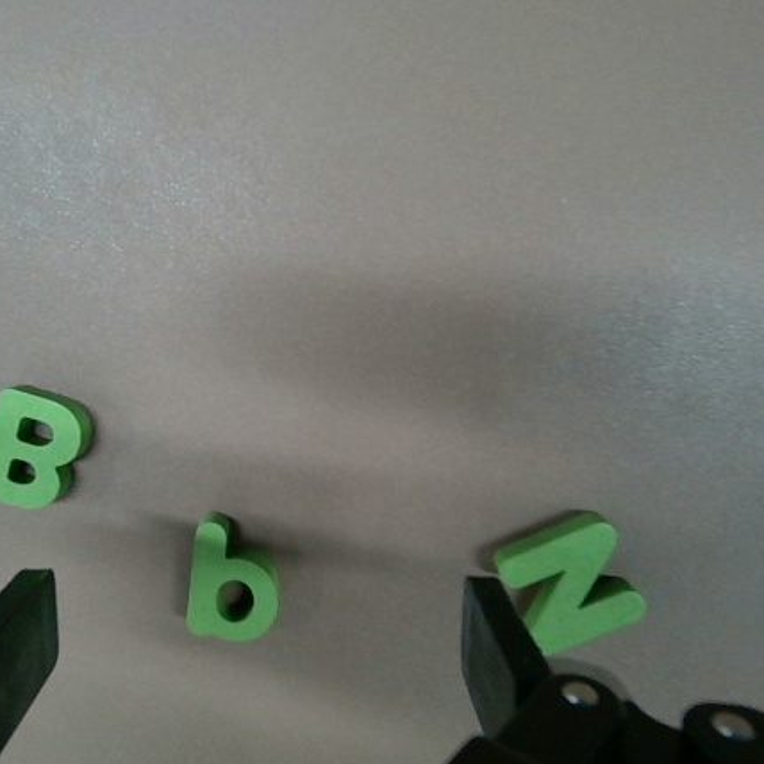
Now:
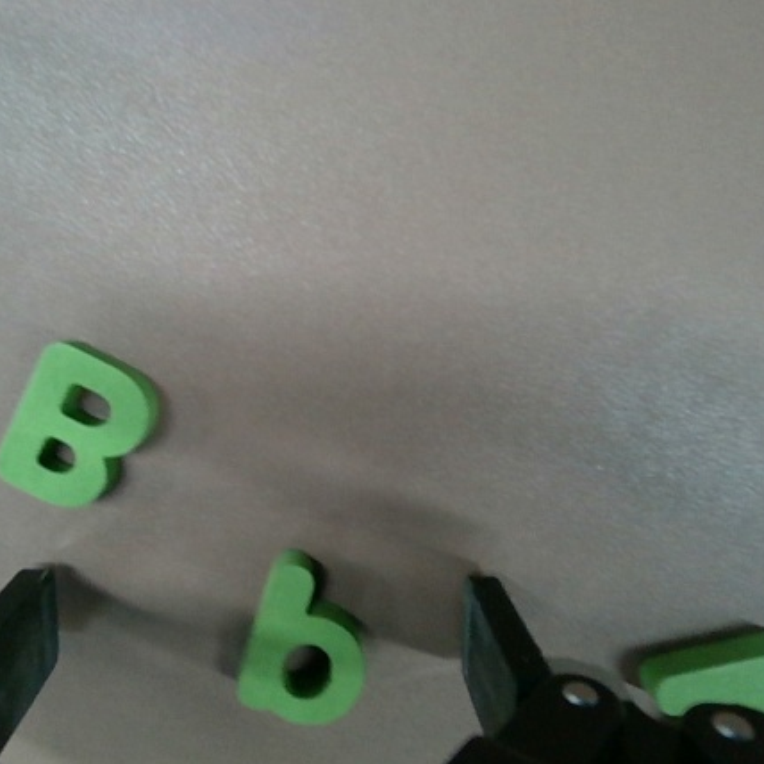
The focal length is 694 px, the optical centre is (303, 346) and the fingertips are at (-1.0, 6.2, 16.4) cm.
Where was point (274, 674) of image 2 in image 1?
[211, 606]
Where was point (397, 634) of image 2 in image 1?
[301, 561]
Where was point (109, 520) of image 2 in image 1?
[71, 512]
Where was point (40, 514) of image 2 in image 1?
[18, 517]
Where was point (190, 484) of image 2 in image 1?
[126, 476]
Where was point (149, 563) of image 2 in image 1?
[106, 539]
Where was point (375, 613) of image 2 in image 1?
[282, 548]
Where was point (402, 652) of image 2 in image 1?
[308, 574]
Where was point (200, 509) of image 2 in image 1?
[137, 493]
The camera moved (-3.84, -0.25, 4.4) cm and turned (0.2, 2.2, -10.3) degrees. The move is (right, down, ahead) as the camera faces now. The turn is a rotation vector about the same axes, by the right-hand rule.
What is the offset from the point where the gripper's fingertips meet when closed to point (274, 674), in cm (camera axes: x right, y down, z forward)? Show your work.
Same point in image 1: (211, 606)
Lens distortion: small
Corrected for the turn = (211, 606) rotated by (-0.2, -2.2, 10.3) degrees = (138, 587)
Shift in x = 138 − 274 = -136 px
Pixels from centre = 138 − 303 = -165 px
Depth = (focal length × move right − pixels from centre × move ahead) ÷ shift = (694 × (-3.84) − (-165) × 4.4) ÷ (-136) = (-2664.96 − (-726)) ÷ (-136) = -1938.96 ÷ (-136) = 14.3 cm
Right of the camera = (x − centre x) × depth ÷ focal length = (274 − 303) × 14.3 ÷ 694 = -0.6 cm
Down from the camera = (y − centre y) × depth ÷ focal length = (674 − 346) × 14.3 ÷ 694 = 6.8 cm
From the fingertips = (right, down, depth) − fingertips = (-0.6, 6.8, 14.3) − (-1.0, 6.2, 16.4) = (0.4, 0.6, -2.1) cm
Would the fingertips close on that exact spot? yes
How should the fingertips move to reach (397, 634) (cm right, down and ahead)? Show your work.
Same point in image 1: (301, 561)
Lens distortion: small
Corrected for the turn = (301, 561) rotated by (-0.2, -2.2, 10.3) degrees = (236, 558)
Shift in x = 236 − 397 = -161 px
Pixels from centre = 236 − 303 = -67 px
Depth = (focal length × move right − pixels from centre × move ahead) ÷ shift = (694 × (-3.84) − (-67) × 4.4) ÷ (-161) = (-2664.96 − (-294.8)) ÷ (-161) = -2370.16 ÷ (-161) = 14.7 cm
Right of the camera = (x − centre x) × depth ÷ focal length = (397 − 303) × 14.7 ÷ 694 = 2.0 cm
Down from the camera = (y − centre y) × depth ÷ focal length = (634 − 346) × 14.7 ÷ 694 = 6.1 cm
From the fingertips = (right, down, depth) − fingertips = (2.0, 6.1, 14.7) − (-1.0, 6.2, 16.4) = (3.0, -0.1, -1.7) cm
Would the fingertips close on that exact spot? maybe
